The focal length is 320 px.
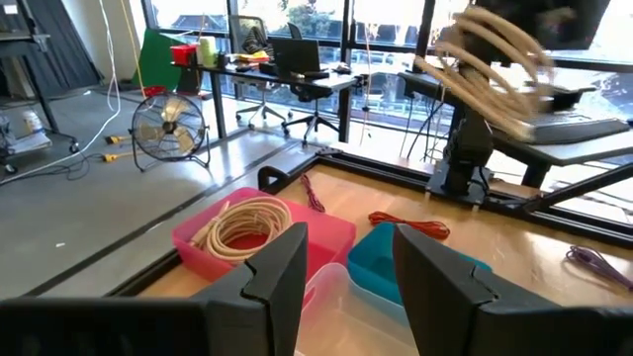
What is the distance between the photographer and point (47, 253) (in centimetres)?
176.0

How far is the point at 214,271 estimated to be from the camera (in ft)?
1.580

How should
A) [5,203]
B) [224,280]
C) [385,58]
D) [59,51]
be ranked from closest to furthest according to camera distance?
[224,280] → [5,203] → [385,58] → [59,51]

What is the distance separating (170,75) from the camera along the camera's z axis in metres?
3.510

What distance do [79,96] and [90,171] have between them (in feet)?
8.228

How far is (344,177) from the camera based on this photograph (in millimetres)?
833

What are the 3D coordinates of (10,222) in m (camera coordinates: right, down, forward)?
(-1.944, 0.257, 1.996)

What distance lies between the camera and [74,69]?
13.574 ft

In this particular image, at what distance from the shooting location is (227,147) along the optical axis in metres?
3.107

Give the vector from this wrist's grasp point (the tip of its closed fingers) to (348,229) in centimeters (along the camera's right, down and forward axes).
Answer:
(3.9, 6.4, 43.5)

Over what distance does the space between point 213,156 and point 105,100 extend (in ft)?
8.025

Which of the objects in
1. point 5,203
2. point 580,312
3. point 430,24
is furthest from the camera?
point 5,203

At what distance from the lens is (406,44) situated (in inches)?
128.68

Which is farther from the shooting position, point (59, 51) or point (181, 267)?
point (59, 51)

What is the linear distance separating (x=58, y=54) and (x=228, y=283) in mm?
5300

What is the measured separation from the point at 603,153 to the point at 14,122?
396.7 centimetres

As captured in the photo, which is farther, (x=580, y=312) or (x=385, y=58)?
(x=385, y=58)

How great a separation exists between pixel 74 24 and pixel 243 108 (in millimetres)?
2503

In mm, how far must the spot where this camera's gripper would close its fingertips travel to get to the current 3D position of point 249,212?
478

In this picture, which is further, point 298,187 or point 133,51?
point 133,51

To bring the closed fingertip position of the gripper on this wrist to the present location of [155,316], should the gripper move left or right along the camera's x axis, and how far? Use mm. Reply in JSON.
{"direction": "left", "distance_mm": 28}

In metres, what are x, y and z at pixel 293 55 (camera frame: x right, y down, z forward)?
(-0.193, -0.918, 2.343)

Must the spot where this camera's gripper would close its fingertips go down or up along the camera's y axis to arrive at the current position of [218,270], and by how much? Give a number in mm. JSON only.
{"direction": "down", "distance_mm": 113}

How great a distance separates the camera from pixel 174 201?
2261 millimetres

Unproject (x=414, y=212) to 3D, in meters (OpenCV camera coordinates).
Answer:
(0.209, 0.068, 0.703)

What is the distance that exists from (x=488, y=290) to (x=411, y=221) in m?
0.633

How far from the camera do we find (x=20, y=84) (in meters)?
3.201
